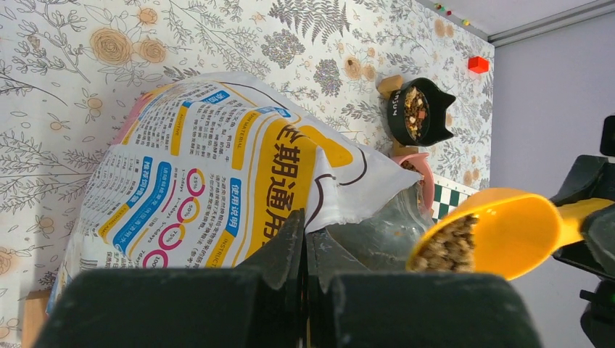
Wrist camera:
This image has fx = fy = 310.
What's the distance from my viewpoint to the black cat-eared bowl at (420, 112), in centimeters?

Around 59.5 cm

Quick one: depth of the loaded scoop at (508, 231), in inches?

Around 8.0 in

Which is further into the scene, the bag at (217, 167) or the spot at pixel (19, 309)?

The spot at pixel (19, 309)

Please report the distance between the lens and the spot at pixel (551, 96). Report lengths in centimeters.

Around 74.7 cm

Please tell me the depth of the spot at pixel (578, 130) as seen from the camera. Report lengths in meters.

Around 0.705 m

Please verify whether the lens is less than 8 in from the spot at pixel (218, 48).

Nope

